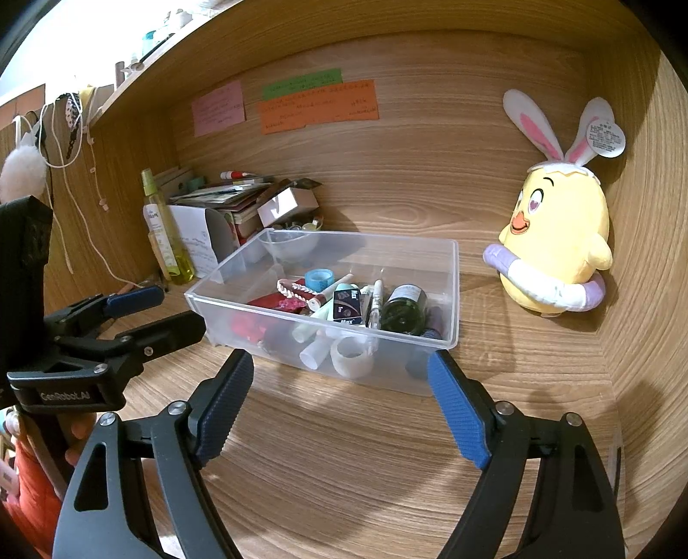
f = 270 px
How much distance separates the camera from the yellow chick plush at [560, 249] (cm)? Leave out the unit.
=> 19.2
depth check: the dark green bottle at [405, 310] vs pixel [378, 468], which is farther
=> dark green bottle at [405, 310]
What's the camera's distance to pixel [304, 362] (cm)? Leave out the unit.
=> 23.7
Pick the farther one: pixel [424, 221] or the small black box at [346, 305].
=> pixel [424, 221]
Check whether the distance from the camera to pixel [122, 313] is below 9 cm. True or false?
=> False
Tell which is farther away: pixel [246, 313] or pixel [291, 140].
=> pixel [291, 140]
distance camera pixel [467, 222]
Use cm. Leave out the unit.
=> 36.6
Compute the norm of the vector from the yellow chick plush at [560, 249] to the dark green bottle at [405, 310]. Use cm. Leave out the unit.
=> 16.8
